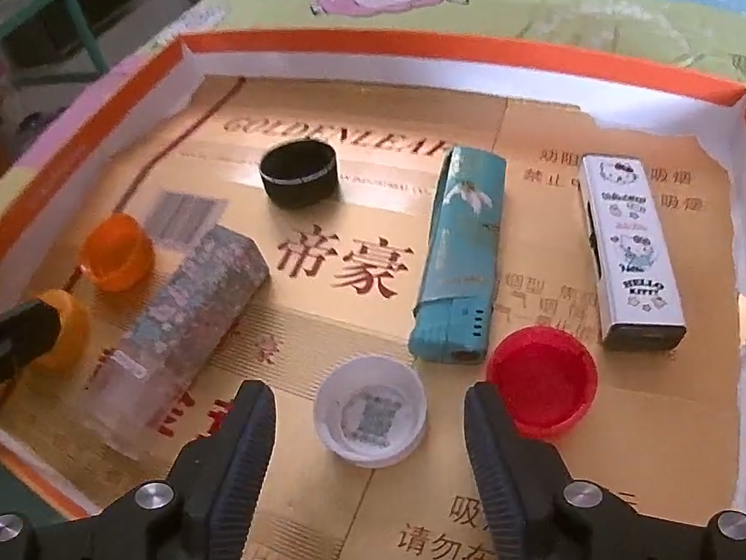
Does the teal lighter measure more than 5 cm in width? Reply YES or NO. NO.
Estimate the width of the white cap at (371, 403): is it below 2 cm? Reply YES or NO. NO.
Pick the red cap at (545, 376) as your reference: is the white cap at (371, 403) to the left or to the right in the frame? Left.
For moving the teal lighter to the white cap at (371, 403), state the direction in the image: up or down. Down.
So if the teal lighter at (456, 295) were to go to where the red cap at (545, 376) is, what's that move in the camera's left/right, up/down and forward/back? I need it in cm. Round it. Right: 2 cm / down: 2 cm / back: 1 cm.
